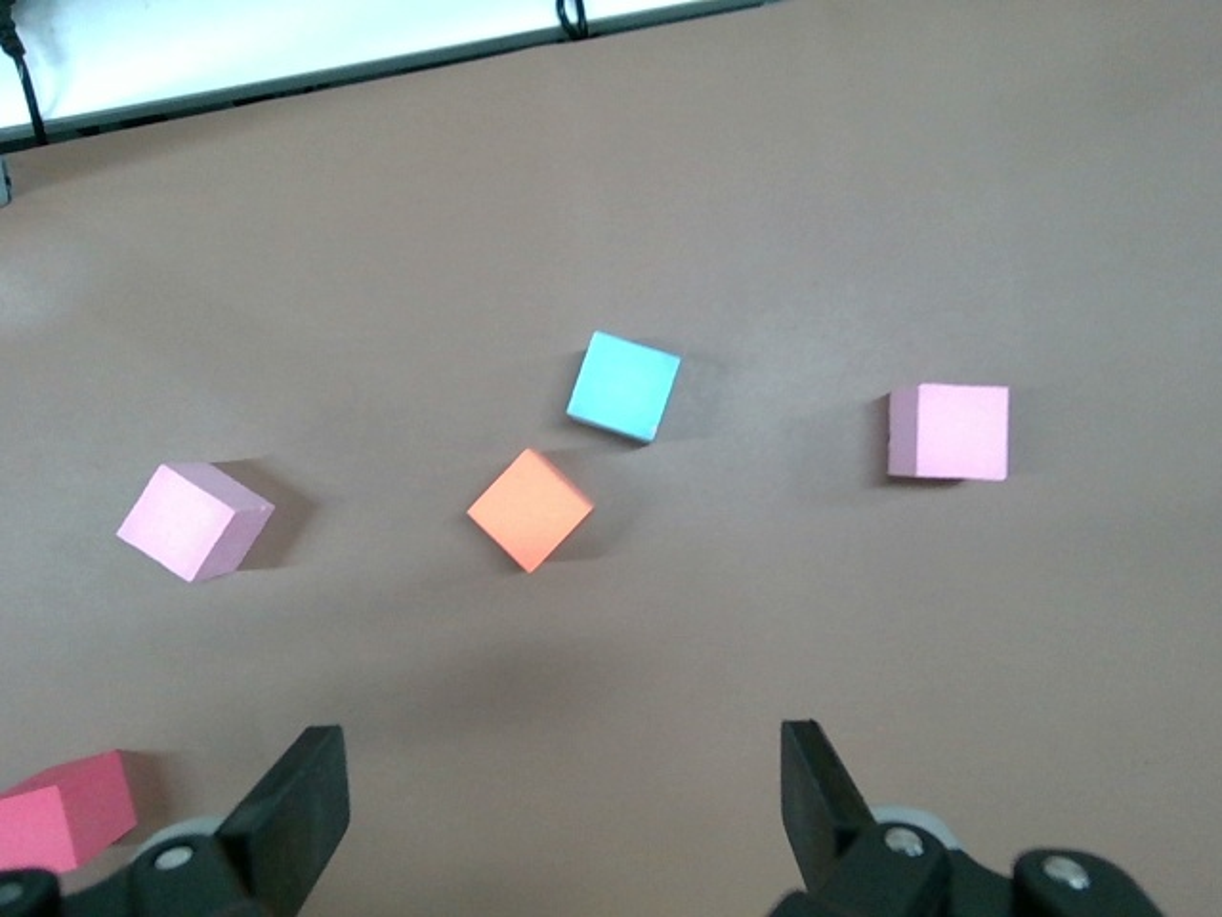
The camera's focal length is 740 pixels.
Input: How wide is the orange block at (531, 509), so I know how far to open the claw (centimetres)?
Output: 6.2 cm
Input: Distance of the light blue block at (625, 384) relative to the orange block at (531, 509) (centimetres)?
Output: 10.4 cm
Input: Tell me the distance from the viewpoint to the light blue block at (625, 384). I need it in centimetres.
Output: 49.6 cm
